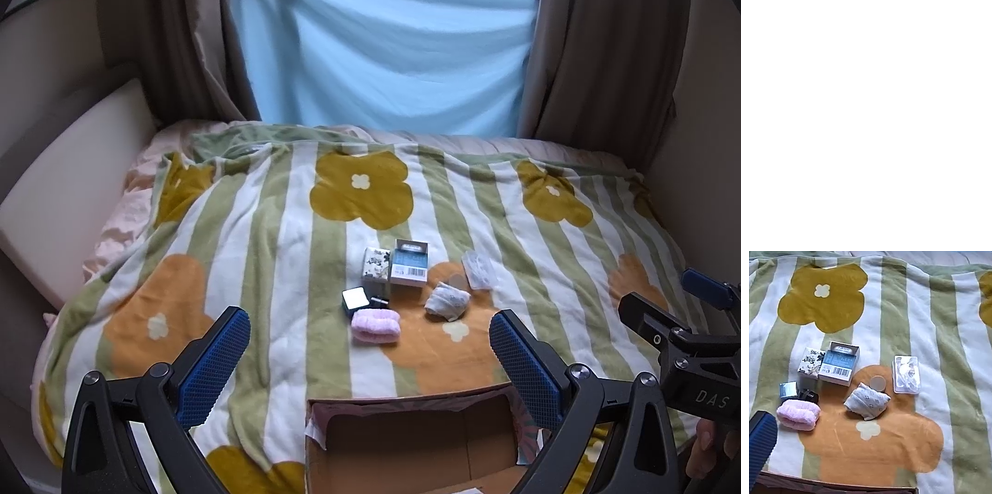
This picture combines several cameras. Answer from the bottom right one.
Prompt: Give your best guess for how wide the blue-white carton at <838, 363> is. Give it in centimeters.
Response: Roughly 7 centimeters.

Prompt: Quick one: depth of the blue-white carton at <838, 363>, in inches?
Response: Roughly 21 inches.

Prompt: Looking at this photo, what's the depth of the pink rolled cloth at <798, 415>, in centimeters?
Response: Roughly 45 centimeters.

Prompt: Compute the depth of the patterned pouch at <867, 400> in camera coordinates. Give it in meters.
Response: Roughly 0.47 meters.

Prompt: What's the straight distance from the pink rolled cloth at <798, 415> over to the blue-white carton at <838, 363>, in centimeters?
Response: Roughly 13 centimeters.

